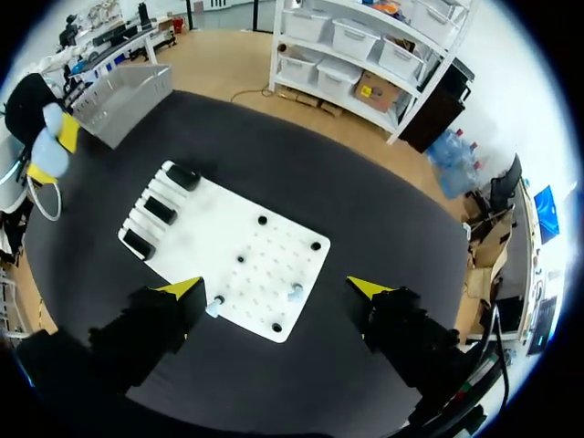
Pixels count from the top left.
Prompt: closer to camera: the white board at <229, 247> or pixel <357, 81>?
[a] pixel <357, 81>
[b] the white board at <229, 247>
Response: [b] the white board at <229, 247>

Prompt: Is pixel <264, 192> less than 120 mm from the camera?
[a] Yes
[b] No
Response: [b] No

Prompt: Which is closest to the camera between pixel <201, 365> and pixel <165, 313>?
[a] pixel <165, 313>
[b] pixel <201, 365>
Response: [a] pixel <165, 313>

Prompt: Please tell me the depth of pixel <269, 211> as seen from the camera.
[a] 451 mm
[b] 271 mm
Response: [b] 271 mm

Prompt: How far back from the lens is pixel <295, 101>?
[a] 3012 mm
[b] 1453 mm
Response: [b] 1453 mm

